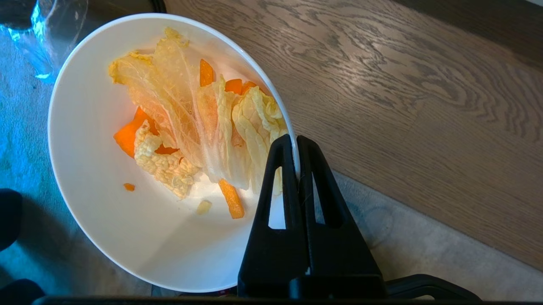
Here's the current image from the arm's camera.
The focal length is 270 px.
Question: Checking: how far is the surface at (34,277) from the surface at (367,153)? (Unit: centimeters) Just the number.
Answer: 133.7

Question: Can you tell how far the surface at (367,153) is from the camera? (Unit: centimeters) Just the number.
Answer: 71.7

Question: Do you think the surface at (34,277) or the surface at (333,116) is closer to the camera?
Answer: surface at (333,116)

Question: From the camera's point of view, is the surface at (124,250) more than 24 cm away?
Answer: no

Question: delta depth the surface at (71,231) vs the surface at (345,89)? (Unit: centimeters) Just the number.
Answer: 28.5

